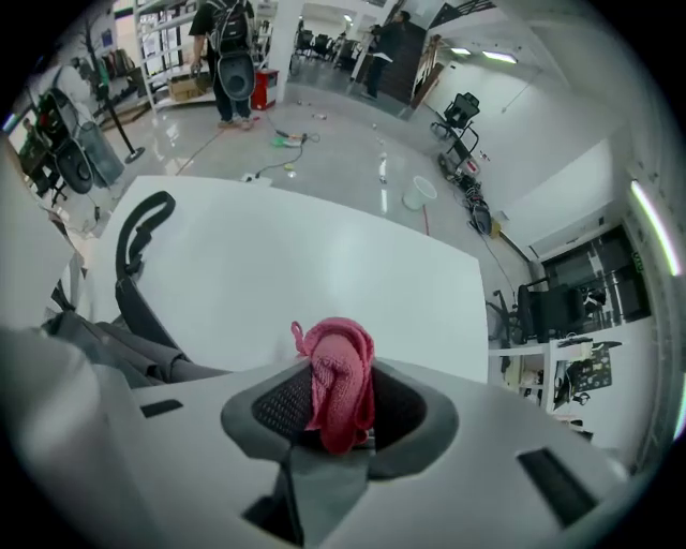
The camera depth at pixel x=294, y=414 is 6.7 cm.
The segment joining pixel x=294, y=414 and pixel x=218, y=280 has a length of 19.4 cm.
From the lens, pixel x=243, y=273 is about 19.8 cm away.
